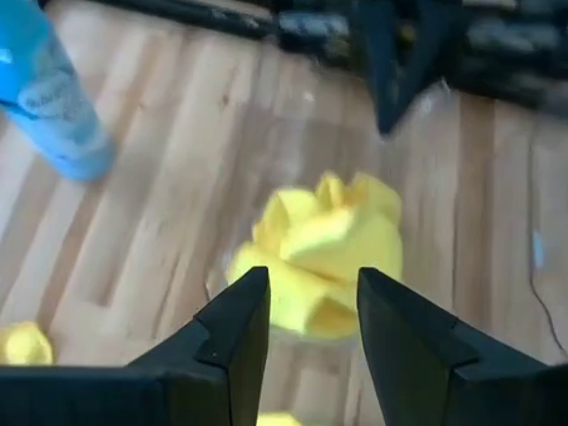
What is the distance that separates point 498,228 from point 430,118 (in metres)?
0.146

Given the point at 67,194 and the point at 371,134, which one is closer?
the point at 67,194

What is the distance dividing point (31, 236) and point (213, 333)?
37.5cm

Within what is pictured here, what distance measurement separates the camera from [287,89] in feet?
1.522

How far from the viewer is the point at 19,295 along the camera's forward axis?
0.352m

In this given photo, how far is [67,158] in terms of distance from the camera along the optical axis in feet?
1.163

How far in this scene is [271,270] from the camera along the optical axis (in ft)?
0.956

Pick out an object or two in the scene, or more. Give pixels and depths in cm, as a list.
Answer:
- blue cap [26,82]: 26.1 cm

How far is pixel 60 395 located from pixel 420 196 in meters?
0.435

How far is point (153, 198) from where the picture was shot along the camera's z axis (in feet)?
1.308

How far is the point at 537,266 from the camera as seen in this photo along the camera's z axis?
1.382ft

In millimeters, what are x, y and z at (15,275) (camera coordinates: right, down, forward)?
(-240, 55, 357)

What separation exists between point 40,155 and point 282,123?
24.9 centimetres

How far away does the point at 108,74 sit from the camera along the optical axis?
0.443 meters

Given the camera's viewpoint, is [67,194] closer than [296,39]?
No

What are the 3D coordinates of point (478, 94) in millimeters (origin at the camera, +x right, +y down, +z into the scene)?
(236, -144, 494)

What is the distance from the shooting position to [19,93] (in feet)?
0.870

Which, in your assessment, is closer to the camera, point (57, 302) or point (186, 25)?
point (57, 302)
